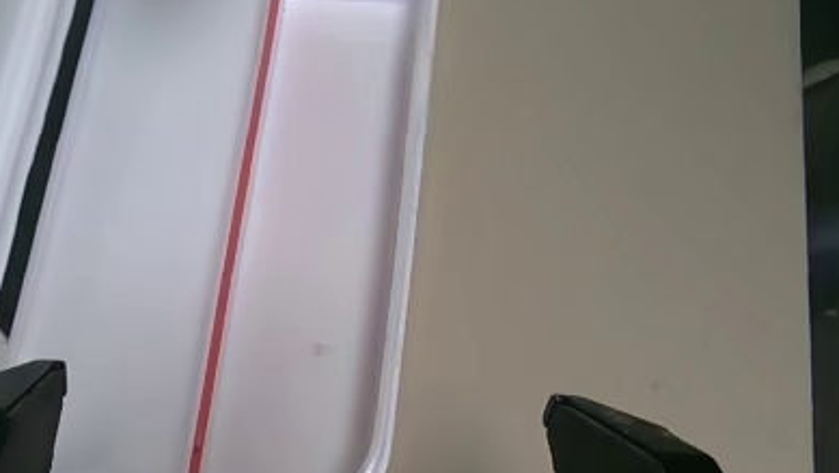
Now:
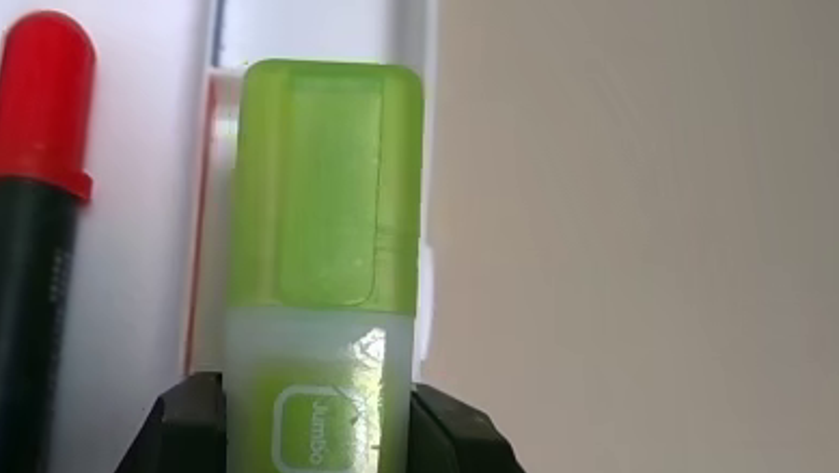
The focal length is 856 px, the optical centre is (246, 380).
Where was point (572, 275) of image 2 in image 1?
[545, 75]
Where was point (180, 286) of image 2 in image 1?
[253, 83]
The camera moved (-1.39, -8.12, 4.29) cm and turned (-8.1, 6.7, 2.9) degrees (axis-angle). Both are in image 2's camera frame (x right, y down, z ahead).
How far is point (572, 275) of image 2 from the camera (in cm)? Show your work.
Same point in image 1: (545, 75)
Lens distortion: small
With the camera's turn undone = (545, 75) rotated by (8.1, -6.7, -2.9) degrees = (433, -70)
Shift in y = -70 - 275 = -345 px
Pixels from centre = -70 - 380 = -450 px
Depth = (focal length * move down - pixels from centre * move ahead) / shift = (856 * (-8.12) - (-450) * 4.29) / (-345) = (-6950.72 - (-1930.5)) / (-345) = -5020.22 / (-345) = 14.6 cm
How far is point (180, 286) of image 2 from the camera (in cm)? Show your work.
Same point in image 1: (253, 83)
Lens distortion: small
With the camera's turn undone = (253, 83) rotated by (8.1, -6.7, -2.9) degrees = (130, -61)
Shift in y = -61 - 286 = -347 px
Pixels from centre = -61 - 380 = -441 px
Depth = (focal length * move down - pixels from centre * move ahead) / shift = (856 * (-8.12) - (-441) * 4.29) / (-347) = (-6950.72 - (-1891.89)) / (-347) = -5058.83 / (-347) = 14.6 cm
